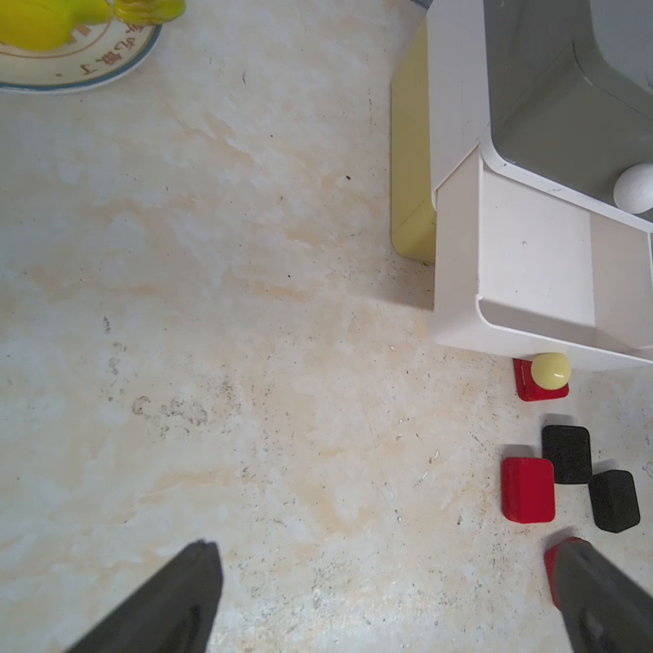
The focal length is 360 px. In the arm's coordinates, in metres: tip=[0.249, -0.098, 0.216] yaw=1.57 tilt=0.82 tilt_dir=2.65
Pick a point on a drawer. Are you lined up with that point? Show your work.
Drawer: pixel (577, 113)
Where the gripper would land if it went straight down: (254, 478)
Gap right in the image: about 0.128 m
Gap up in the image: about 0.189 m
Image right, in the arm's axes = (cos(yaw), sin(yaw)) = (cos(1.57), sin(1.57)) = (0.001, 1.000)
Image up, in the arm's axes = (-sin(yaw), cos(yaw)) = (-1.000, 0.001)
Move = gap right * image right + gap up * image up = 0.128 * (0.001, 1.000) + 0.189 * (-1.000, 0.001) = (-0.189, 0.128) m
Target = tip + move = (0.249, -0.098) + (-0.189, 0.128) = (0.060, 0.030) m
Distance to move = sqrt((-0.189)^2 + 0.128^2) = 0.228 m
Lined up (within 0.02 m)? 0.228 >= 0.02, so no
